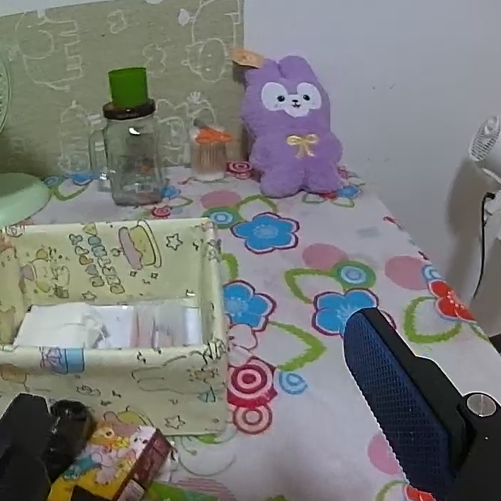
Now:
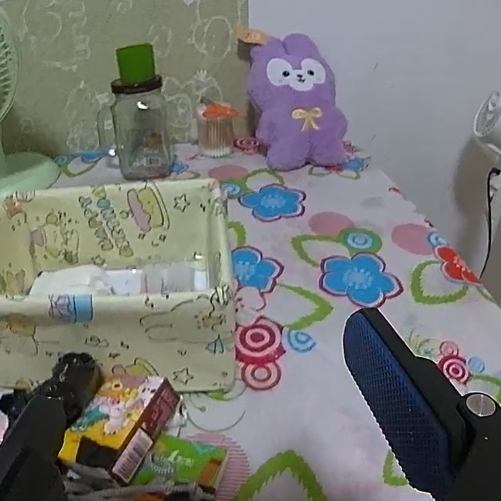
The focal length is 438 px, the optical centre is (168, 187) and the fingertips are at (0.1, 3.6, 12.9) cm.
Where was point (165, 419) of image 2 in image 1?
[157, 467]
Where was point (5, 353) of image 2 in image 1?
out of view
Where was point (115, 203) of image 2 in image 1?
[107, 241]
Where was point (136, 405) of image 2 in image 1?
[128, 456]
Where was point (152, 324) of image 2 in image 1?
[144, 377]
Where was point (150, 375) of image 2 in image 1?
[142, 424]
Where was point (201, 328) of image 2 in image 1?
[193, 380]
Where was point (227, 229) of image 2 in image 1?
[219, 267]
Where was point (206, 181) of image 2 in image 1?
[199, 219]
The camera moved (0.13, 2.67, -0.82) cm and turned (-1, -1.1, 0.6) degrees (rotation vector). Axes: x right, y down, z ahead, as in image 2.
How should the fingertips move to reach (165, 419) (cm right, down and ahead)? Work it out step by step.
Same point in image 1: (157, 467)
Lens distortion: too large to triangulate
Estimated depth ≈ 23.8 cm
Right of the camera ≈ -0.2 cm
Down from the camera ≈ 13.9 cm
Offset = (right, down, depth) - fingertips = (-0.2, 13.9, 23.8) - (0.1, 3.6, 12.9) = (-0.3, 10.3, 10.9) cm
Between the fingers? no
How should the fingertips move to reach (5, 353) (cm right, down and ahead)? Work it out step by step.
Same point in image 1: out of view, so can't triangulate
Estimated depth ≈ 28.0 cm
Right of the camera ≈ -11.6 cm
Down from the camera ≈ 11.7 cm
Offset = (right, down, depth) - fingertips = (-11.6, 11.7, 28.0) - (0.1, 3.6, 12.9) = (-11.7, 8.1, 15.1) cm
Between the fingers? no
